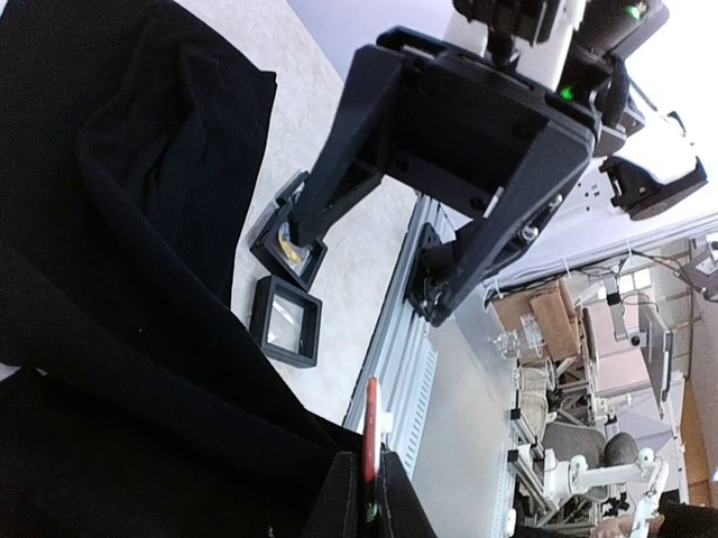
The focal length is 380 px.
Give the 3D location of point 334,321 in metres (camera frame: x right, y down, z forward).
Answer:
(-0.025, 0.061, 0.433)

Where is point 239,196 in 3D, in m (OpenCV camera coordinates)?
(-0.109, -0.064, 0.349)

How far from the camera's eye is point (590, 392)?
301.8cm

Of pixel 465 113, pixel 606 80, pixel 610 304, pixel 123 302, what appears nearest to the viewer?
pixel 465 113

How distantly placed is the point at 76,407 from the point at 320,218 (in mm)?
204

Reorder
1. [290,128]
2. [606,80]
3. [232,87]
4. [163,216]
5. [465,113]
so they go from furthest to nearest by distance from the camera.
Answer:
1. [290,128]
2. [232,87]
3. [163,216]
4. [606,80]
5. [465,113]

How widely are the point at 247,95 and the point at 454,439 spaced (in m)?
0.576

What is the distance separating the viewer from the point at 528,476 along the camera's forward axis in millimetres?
812

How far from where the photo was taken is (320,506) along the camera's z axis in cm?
7.0

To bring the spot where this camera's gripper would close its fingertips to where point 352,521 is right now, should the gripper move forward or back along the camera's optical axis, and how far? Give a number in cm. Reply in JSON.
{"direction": "back", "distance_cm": 2.5}

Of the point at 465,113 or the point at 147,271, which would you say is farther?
the point at 147,271

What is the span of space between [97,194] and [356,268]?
326 millimetres

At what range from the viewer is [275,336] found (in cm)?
34.6

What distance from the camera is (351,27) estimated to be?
598mm

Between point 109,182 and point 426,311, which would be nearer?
point 109,182

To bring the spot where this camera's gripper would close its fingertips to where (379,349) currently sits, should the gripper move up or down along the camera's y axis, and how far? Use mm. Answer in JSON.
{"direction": "down", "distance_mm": 52}

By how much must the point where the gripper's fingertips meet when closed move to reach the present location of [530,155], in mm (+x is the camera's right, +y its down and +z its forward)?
(58, -90, 28)

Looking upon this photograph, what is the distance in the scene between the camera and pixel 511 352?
93.0cm

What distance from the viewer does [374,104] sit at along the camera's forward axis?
12.9cm

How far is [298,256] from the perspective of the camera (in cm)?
39.3

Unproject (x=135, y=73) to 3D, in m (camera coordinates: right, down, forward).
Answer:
(-0.196, -0.170, 0.280)

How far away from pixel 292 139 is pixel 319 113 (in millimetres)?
96

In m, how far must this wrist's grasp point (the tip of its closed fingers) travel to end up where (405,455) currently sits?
0.421

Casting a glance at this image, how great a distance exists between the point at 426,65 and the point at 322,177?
6.3 cm

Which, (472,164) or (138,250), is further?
(138,250)

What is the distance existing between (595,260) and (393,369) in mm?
578

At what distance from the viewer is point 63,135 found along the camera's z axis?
22.3 centimetres
